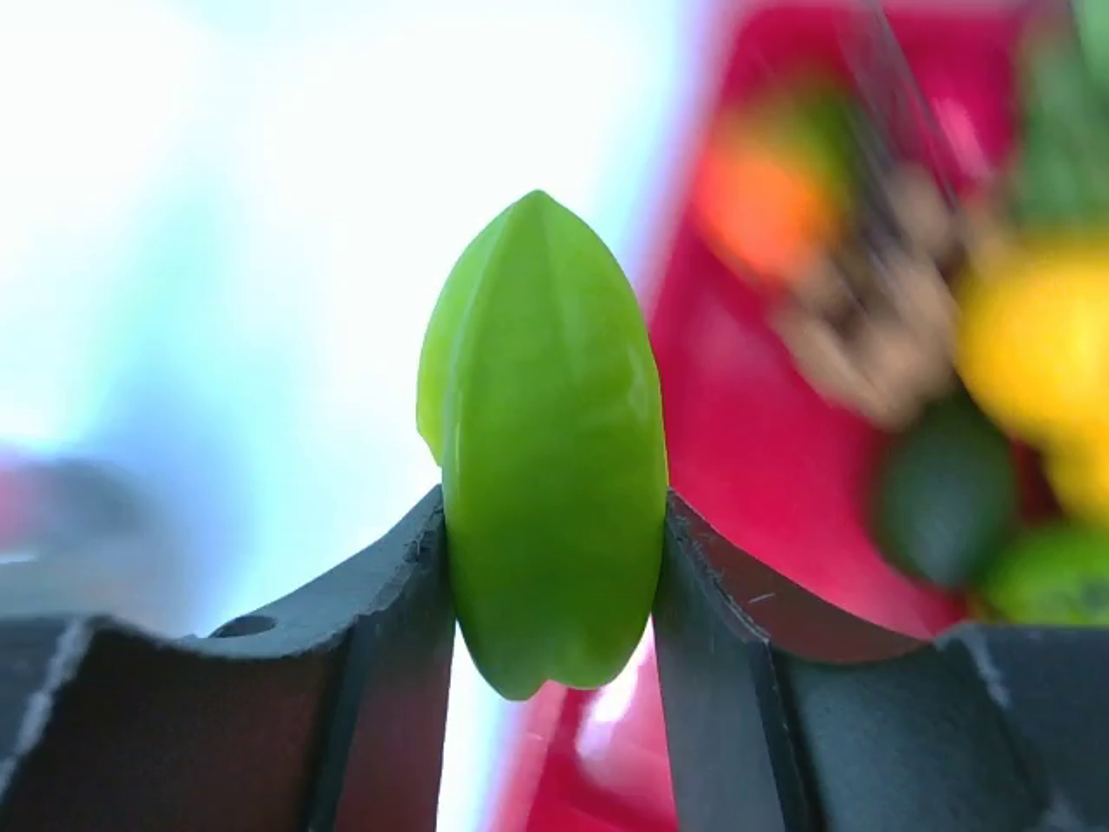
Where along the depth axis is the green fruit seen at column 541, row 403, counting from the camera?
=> 11.0 centimetres
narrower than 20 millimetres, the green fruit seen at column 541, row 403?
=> nope
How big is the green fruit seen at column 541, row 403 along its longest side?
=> 9.0 centimetres
